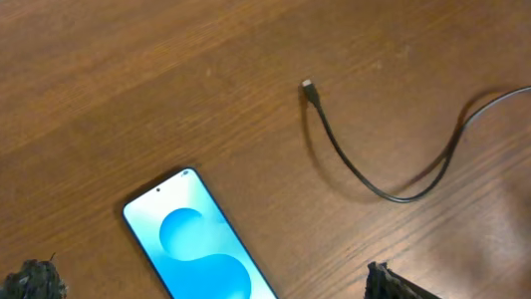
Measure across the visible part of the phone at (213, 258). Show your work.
Physical size ≈ 7.4 cm
Edge pixels: (167, 288), (240, 242)
Apparent size = √((240 − 167)² + (288 − 242)²) = 86 px
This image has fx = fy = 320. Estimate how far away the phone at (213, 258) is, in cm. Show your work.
Distance from the camera = focal length × physical size / apparent size = 320 × 7.4 / 86 = 27.5 cm
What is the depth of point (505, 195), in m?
0.331
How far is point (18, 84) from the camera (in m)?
0.304
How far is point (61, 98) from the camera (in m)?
0.305
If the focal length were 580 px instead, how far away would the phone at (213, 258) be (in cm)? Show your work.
Distance from the camera = focal length × physical size / apparent size = 580 × 7.4 / 86 = 49.9 cm
